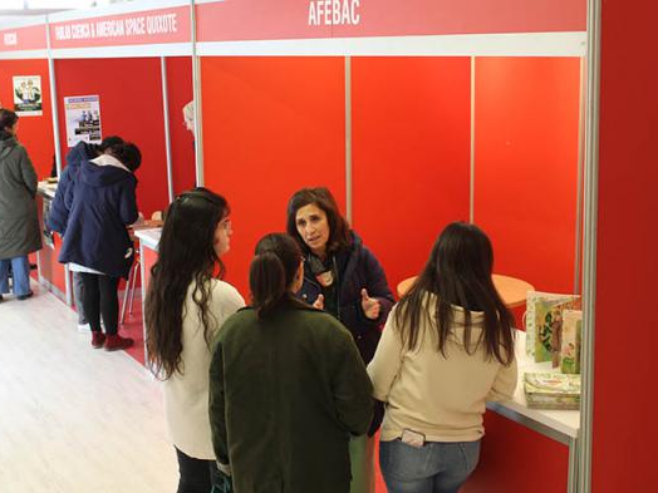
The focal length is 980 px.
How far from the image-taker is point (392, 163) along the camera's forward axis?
4.88m

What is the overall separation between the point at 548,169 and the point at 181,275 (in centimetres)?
270

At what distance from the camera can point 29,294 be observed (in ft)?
24.9

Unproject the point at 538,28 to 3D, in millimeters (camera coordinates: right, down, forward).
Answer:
(567, -593, 2650)

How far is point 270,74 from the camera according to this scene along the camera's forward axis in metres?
4.79

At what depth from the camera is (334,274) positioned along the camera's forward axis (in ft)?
11.7

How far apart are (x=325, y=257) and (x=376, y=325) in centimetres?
32

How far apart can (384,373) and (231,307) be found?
0.49 m

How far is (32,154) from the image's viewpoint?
337 inches

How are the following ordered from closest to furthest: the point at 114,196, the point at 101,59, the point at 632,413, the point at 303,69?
the point at 632,413
the point at 303,69
the point at 114,196
the point at 101,59

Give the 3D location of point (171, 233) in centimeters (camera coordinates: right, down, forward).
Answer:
(-46, -4, 285)

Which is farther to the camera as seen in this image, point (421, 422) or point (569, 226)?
point (569, 226)

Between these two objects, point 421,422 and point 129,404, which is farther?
point 129,404

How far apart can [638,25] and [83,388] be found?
4.10 meters

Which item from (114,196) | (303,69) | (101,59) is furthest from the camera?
(101,59)

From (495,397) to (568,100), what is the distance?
2427mm

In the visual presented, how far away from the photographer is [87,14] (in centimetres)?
598

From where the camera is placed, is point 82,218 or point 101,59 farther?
point 101,59

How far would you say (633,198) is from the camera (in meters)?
2.50

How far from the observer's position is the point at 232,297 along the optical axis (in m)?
2.86

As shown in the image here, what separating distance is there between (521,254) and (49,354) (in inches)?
120

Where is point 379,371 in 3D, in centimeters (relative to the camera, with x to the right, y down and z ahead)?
(14, 35, 276)

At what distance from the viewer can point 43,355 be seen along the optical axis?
620cm
